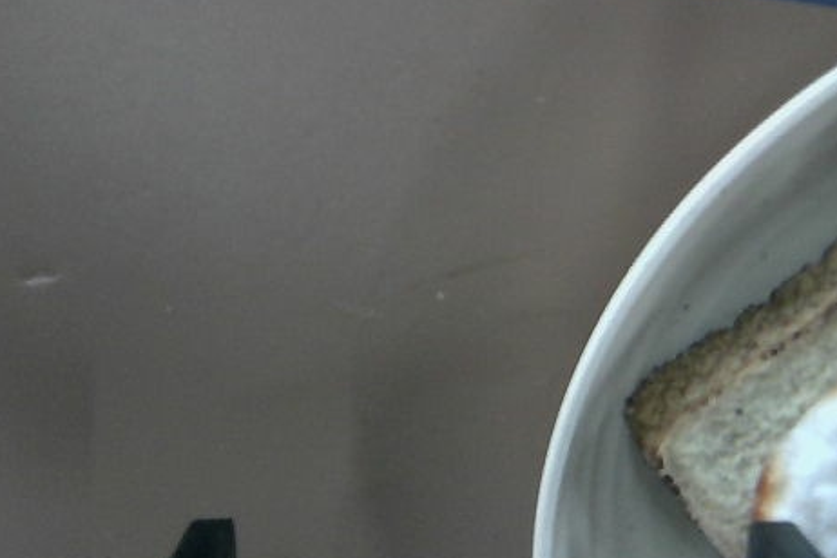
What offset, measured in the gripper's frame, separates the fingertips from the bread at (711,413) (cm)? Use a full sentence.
Along the gripper's own axes, the bread at (711,413) is offset from the fingertips by 4 centimeters right, 3 centimeters up and 1 centimeter back.
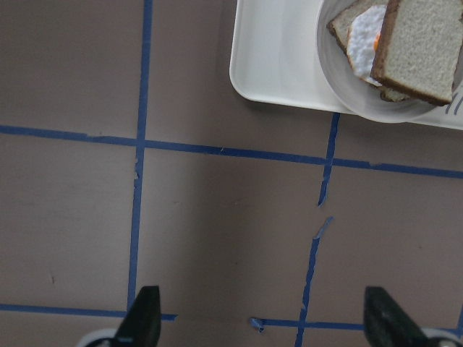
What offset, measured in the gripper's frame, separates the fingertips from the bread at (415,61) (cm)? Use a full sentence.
Along the gripper's own axes, the bread at (415,61) is offset from the fingertips by 19 centimeters right, 16 centimeters up and 23 centimeters forward.
